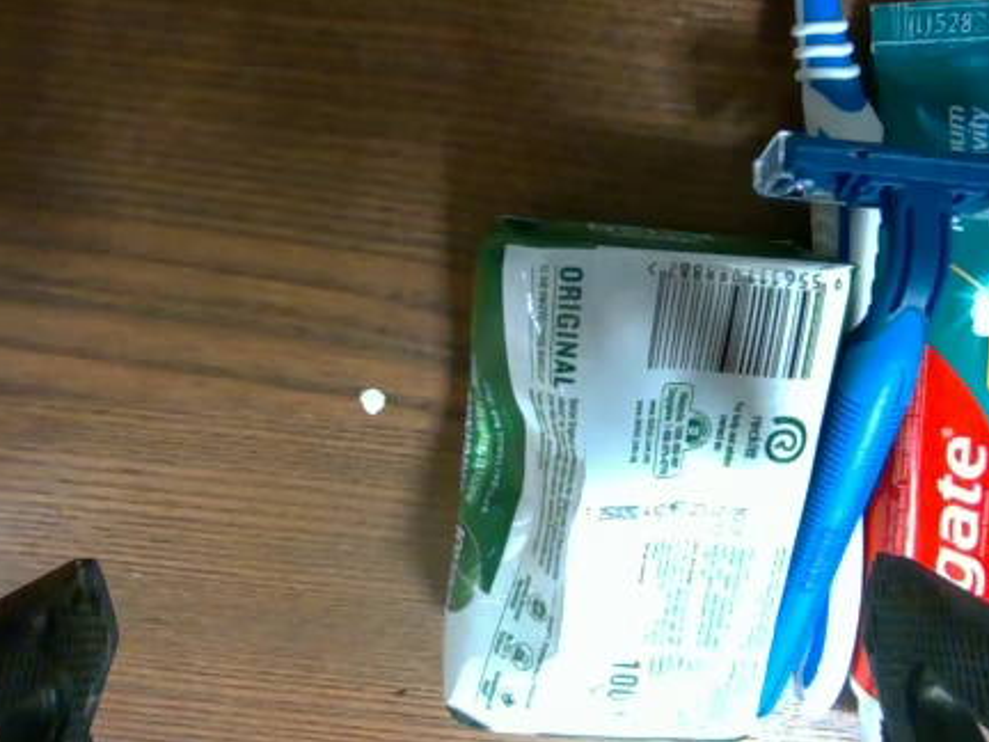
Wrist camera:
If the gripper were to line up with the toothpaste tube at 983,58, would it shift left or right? right
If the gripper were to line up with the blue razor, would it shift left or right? right
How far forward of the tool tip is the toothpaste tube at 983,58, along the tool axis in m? 0.055 metres
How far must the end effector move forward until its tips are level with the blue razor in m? 0.036 metres
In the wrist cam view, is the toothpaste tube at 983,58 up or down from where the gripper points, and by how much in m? up 0.062 metres
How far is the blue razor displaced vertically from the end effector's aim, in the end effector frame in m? up 0.045 metres
